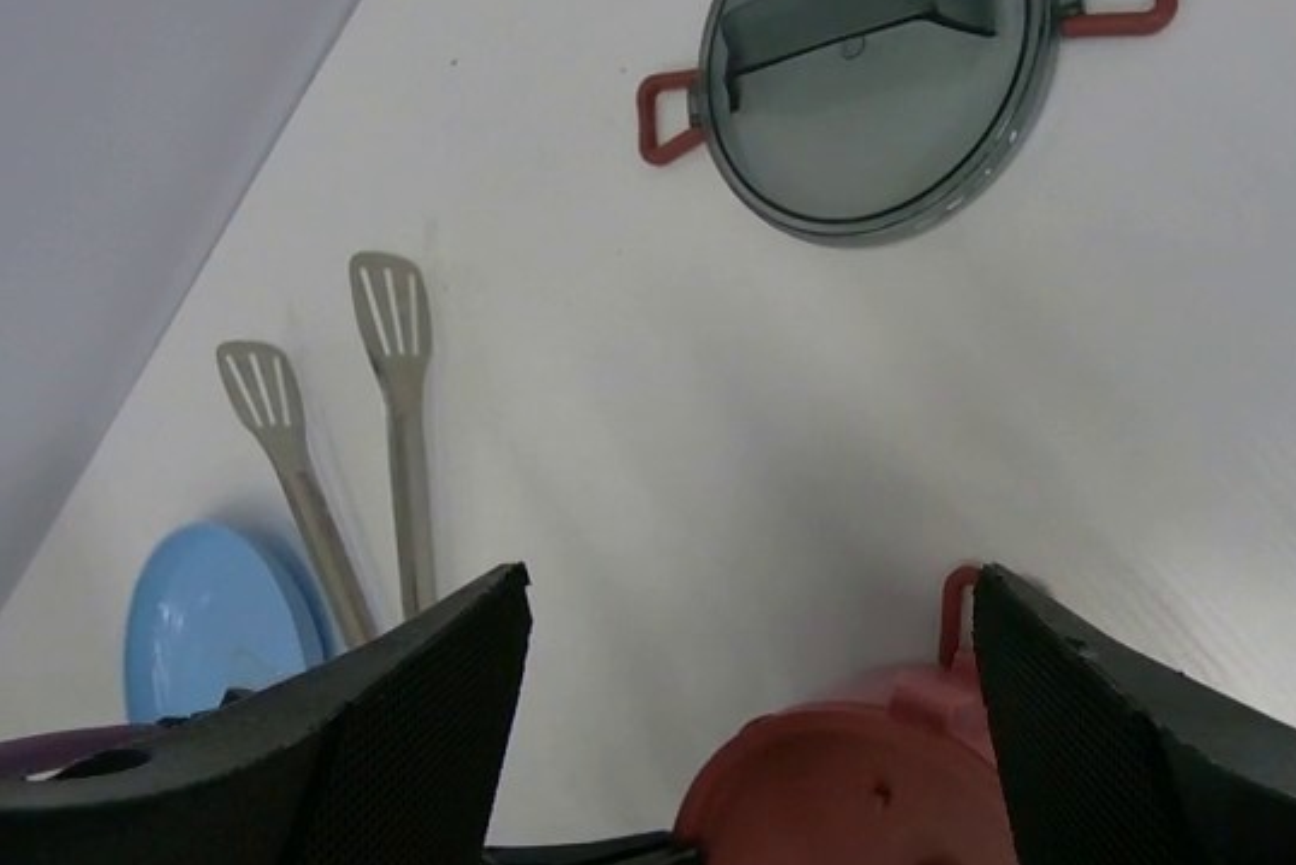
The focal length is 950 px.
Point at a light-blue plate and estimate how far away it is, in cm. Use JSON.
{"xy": [220, 620], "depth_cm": 58.4}
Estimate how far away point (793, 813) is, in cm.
30.9
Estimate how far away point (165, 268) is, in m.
0.609
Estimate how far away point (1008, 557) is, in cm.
33.4
